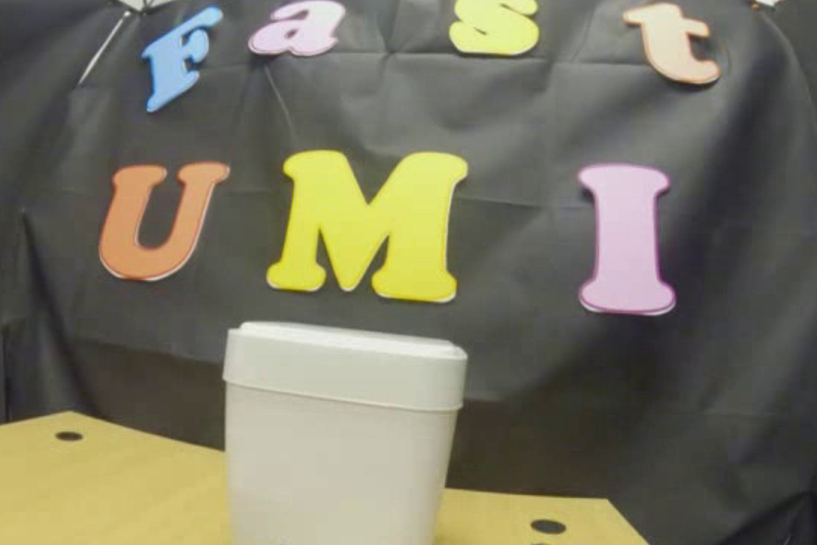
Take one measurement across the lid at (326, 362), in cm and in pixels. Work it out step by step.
Actual span ≈ 18.6 cm
Opposite edges: (225, 351), (463, 378)
Apparent span = √((463 − 225)² + (378 − 351)²) = 240 px
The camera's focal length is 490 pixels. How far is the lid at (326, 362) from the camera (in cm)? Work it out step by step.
Depth = focal length × actual span ÷ apparent span = 490 × 18.6 ÷ 240 = 38.0 cm
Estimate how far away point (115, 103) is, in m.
0.884
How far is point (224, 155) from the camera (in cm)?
86.9
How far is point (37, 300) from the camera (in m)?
0.879
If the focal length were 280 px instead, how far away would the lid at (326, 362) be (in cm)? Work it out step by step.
Depth = focal length × actual span ÷ apparent span = 280 × 18.6 ÷ 240 = 21.7 cm
